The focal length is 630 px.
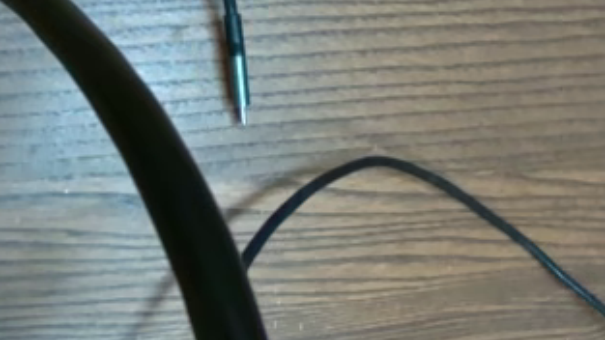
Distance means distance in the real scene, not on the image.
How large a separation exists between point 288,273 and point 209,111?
78mm

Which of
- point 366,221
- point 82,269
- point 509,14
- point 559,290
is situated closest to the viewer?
point 82,269

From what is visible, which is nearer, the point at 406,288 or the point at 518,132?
the point at 406,288

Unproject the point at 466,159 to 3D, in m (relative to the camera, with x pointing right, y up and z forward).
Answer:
(0.082, 0.005, 0.312)

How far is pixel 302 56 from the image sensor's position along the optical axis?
270 mm

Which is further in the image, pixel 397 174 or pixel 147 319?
pixel 397 174

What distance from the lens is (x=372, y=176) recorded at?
289mm

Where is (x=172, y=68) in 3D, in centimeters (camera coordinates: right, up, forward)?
(-5.0, 3.9, 24.6)

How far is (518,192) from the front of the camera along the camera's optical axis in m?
0.329

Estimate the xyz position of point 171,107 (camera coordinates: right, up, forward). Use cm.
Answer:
(-5.1, 2.4, 24.7)

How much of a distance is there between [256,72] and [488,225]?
14.7 centimetres

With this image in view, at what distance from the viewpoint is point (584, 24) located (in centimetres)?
34.3

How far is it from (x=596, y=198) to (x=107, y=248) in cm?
27.0

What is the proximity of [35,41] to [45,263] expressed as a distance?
8.0cm

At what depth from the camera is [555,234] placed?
1.125ft

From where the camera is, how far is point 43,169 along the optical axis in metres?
0.228

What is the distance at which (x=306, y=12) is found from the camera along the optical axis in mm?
270

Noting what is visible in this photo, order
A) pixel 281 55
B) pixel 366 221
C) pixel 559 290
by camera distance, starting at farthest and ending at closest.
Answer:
pixel 559 290 → pixel 366 221 → pixel 281 55

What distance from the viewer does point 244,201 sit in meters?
0.262

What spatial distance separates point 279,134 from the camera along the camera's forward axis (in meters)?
0.267

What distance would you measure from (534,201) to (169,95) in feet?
0.666

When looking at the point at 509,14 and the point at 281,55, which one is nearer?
the point at 281,55

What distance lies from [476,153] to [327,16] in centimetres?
10.5
